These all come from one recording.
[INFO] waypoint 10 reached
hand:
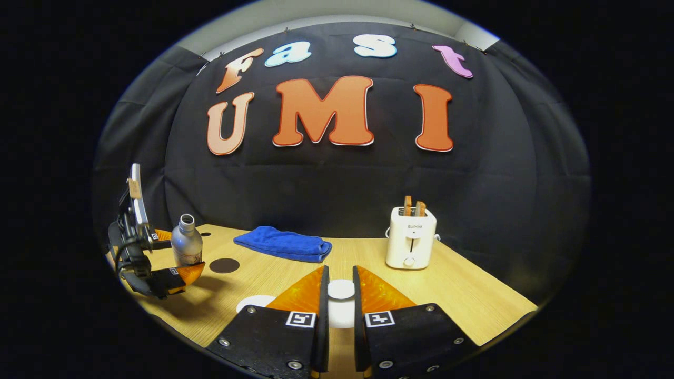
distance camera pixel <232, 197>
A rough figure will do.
Around 72 centimeters.
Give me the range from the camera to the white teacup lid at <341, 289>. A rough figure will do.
Around 11 centimeters.
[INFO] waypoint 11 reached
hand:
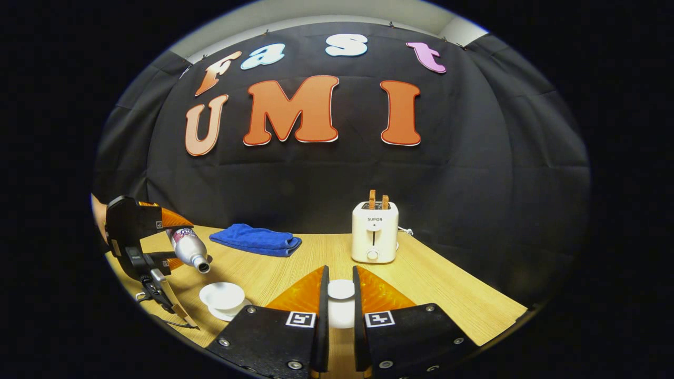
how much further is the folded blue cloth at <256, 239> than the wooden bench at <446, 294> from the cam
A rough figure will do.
Around 34 centimeters.
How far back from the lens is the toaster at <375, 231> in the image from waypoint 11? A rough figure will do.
Around 43 centimeters.
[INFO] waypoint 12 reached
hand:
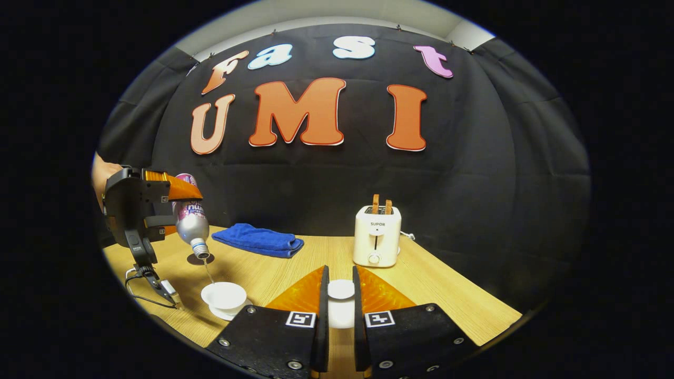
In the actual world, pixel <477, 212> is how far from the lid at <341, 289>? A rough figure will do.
Around 69 centimeters.
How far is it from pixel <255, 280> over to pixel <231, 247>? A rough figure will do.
Around 28 centimeters.
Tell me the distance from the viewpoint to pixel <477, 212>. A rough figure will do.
Around 51 centimeters.
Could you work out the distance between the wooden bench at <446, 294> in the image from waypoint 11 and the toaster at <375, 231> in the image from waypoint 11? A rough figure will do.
Around 27 centimeters.
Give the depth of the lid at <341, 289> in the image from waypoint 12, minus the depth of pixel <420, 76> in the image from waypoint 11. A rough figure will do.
-40 centimeters.
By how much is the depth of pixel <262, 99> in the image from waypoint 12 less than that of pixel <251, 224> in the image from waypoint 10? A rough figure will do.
15 centimeters.
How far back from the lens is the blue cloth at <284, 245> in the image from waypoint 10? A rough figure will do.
Around 57 centimeters.
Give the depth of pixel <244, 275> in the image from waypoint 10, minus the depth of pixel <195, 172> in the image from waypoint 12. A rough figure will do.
-29 centimeters.
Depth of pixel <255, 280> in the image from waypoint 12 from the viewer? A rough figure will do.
Around 35 centimeters.
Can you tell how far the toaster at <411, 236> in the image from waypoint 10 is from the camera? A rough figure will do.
Around 40 centimeters.
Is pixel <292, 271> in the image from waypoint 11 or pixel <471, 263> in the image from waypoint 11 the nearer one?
Pixel <292, 271> in the image from waypoint 11.
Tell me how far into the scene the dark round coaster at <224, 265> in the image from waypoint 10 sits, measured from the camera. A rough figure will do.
Around 40 centimeters.
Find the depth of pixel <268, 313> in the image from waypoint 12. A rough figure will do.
Around 6 centimeters.
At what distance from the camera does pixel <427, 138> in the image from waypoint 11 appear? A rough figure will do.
Around 58 centimeters.
